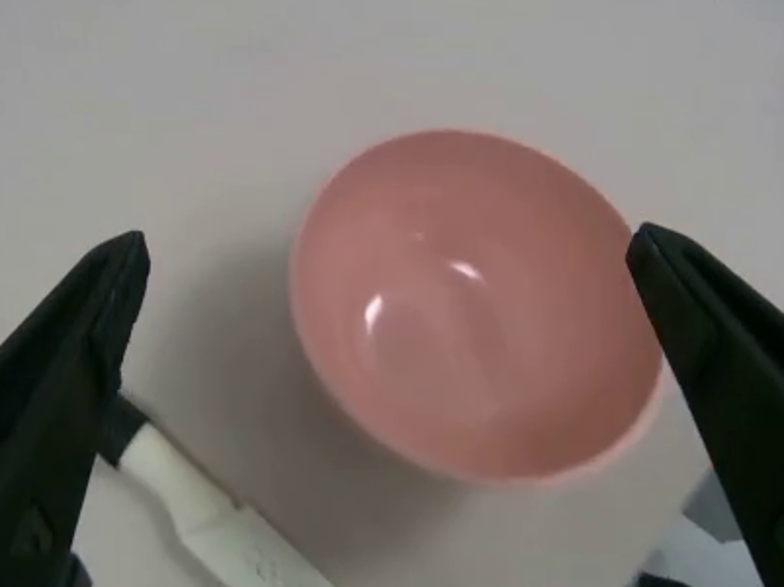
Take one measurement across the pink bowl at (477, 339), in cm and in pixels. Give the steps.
Actual size ≈ 15.0 cm
Edges: (426, 132), (513, 480)
Size in pixels = sqrt((513 - 426)^2 + (480 - 132)^2) = 359 px
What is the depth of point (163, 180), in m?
0.338
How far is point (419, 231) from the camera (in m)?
0.309
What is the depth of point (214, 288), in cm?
31.5
